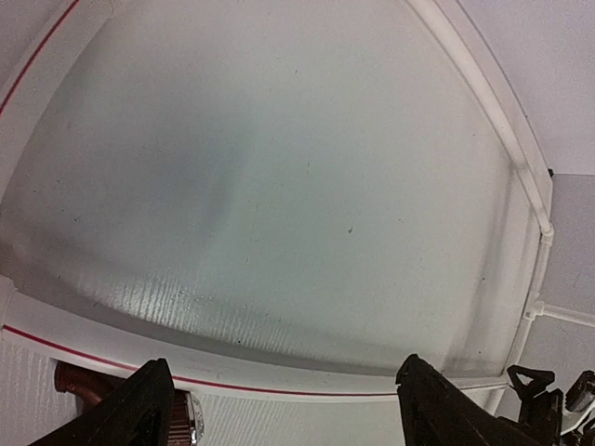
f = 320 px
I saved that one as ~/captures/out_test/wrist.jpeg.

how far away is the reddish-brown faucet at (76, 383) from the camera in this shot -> 126 millimeters
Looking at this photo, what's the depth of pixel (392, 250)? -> 274 millimeters
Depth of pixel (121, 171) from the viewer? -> 151 millimeters
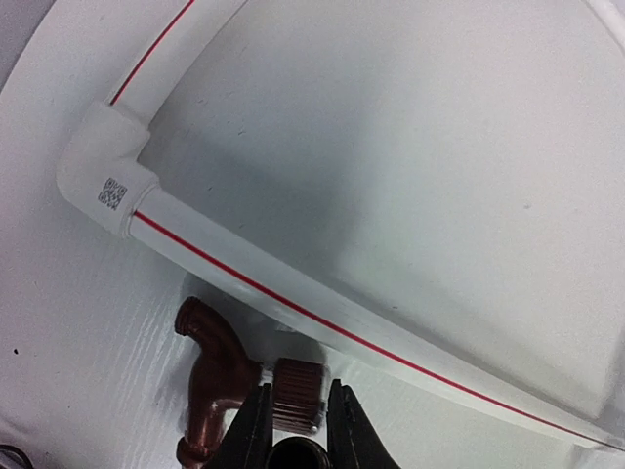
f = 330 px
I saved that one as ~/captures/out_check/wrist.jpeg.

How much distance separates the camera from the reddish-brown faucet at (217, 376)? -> 147 millimeters
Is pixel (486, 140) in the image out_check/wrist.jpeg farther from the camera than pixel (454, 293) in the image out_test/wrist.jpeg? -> no
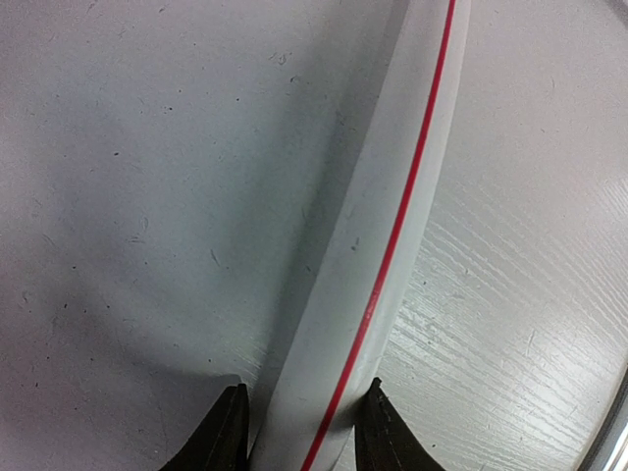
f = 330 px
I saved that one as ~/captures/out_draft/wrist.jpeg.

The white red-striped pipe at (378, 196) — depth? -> 110 millimeters
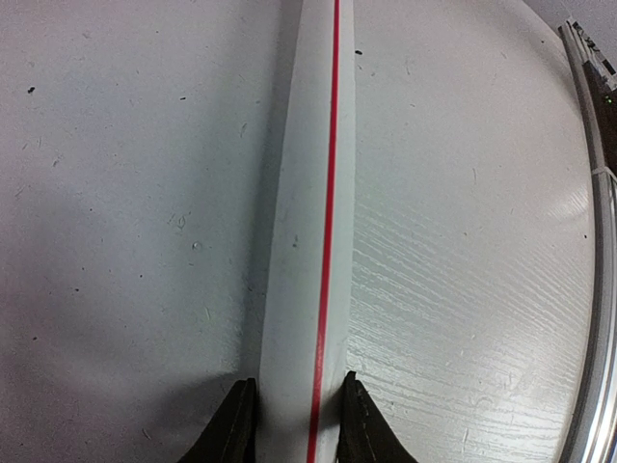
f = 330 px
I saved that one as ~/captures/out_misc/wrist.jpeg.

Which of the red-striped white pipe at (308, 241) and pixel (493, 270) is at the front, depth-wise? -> the red-striped white pipe at (308, 241)
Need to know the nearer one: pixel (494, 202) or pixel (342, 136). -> pixel (342, 136)
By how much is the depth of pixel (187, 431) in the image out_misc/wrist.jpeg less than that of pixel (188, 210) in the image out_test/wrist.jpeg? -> 90 millimeters
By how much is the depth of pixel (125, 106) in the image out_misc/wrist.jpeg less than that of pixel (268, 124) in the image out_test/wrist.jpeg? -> 93 millimeters
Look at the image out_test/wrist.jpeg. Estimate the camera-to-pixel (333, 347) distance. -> 243 millimeters
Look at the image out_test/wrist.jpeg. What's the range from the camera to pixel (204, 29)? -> 167 millimeters
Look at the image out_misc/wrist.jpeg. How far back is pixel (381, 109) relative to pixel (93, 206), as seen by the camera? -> 48 millimeters
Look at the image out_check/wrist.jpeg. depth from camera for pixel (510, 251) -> 192 millimeters
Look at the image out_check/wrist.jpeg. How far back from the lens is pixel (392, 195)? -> 177 millimeters
